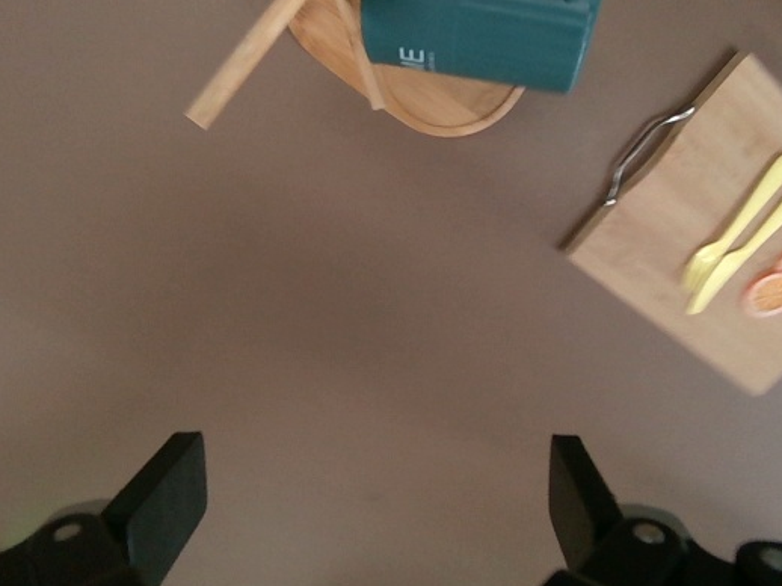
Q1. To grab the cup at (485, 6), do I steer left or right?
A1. Right.

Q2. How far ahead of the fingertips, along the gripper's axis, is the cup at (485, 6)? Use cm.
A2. 8.2 cm.

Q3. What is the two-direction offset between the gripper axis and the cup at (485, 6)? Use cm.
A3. Right: 3.9 cm, up: 15.2 cm.

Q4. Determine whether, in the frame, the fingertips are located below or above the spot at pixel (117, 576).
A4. Above.

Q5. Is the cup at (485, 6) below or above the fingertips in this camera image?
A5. Above.

